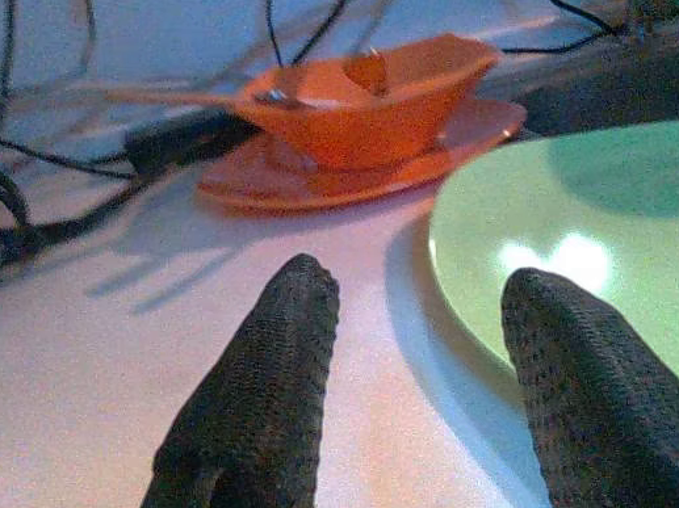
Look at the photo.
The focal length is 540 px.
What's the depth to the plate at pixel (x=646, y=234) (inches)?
approximately 8.5 inches
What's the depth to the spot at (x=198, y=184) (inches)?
approximately 14.2 inches
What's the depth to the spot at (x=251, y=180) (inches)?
approximately 14.1 inches
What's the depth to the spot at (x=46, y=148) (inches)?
approximately 20.4 inches
